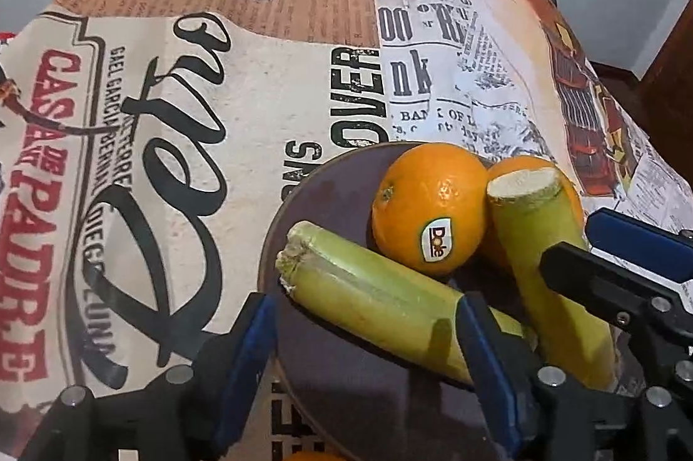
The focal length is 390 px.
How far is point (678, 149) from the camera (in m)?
1.49
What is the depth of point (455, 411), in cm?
14.7
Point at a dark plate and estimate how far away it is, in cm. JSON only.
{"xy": [416, 429], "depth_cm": 13.7}
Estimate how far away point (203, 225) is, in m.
0.19
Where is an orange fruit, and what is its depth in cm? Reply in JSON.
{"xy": [427, 212], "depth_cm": 15.3}
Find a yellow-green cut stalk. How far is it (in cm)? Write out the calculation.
Pixel: (378, 300)
Edges: (364, 339), (399, 264)
Apparent size = √((399 − 364)² + (339 − 264)²) = 83 px
Real size ≈ 3.3 cm
Distance = focal length × real size / apparent size = 390 × 3.3 / 83 = 15.5 cm
